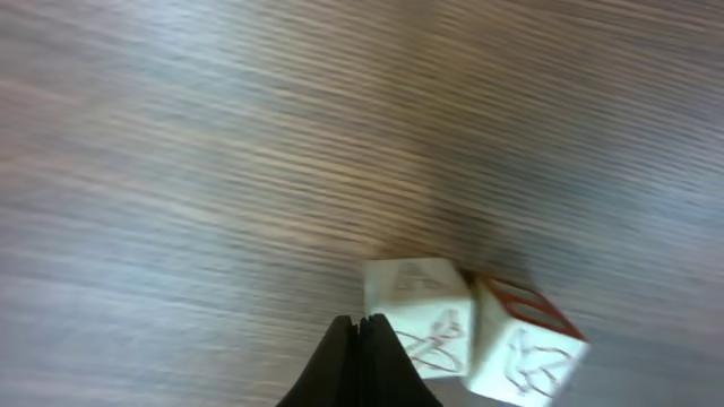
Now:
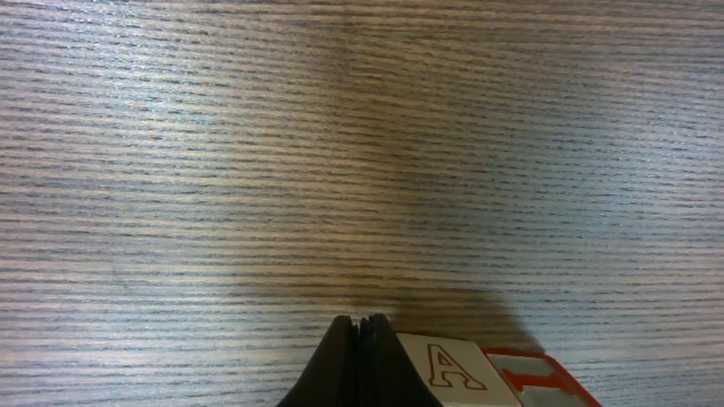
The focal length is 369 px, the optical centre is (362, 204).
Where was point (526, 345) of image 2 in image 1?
[523, 281]
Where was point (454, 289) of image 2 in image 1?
[475, 219]
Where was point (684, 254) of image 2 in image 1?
[679, 234]
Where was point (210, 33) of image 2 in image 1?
out of view
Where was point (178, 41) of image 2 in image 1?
out of view
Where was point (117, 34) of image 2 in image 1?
out of view
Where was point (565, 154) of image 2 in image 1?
[592, 121]
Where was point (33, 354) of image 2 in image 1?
[135, 196]
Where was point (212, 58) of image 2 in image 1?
out of view
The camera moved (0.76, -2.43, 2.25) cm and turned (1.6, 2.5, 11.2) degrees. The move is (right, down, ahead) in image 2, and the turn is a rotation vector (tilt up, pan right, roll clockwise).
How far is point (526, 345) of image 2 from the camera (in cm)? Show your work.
Match in image 1: (523, 281)
Lens distortion: small
With the camera's turn undone = (523, 281) rotated by (-1.6, -2.5, -11.2) degrees = (518, 259)
Shift in y = 259 − 345 = -86 px
Pixels from centre = 259 − 204 = 55 px
Depth = (focal length × move down − pixels from centre × move ahead) / shift = (369 × (-2.43) − 55 × 2.25) / (-86) = (-896.67 − 123.75) / (-86) = -1020.42 / (-86) = 11.9 cm
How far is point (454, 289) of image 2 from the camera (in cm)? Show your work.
Match in image 1: (475, 219)
Lens distortion: small
With the camera's turn undone = (475, 219) rotated by (-1.6, -2.5, -11.2) degrees = (460, 209)
Shift in y = 209 − 289 = -80 px
Pixels from centre = 209 − 204 = 5 px
Depth = (focal length × move down − pixels from centre × move ahead) / shift = (369 × (-2.43) − 5 × 2.25) / (-80) = (-896.67 − 11.25) / (-80) = -907.92 / (-80) = 11.3 cm
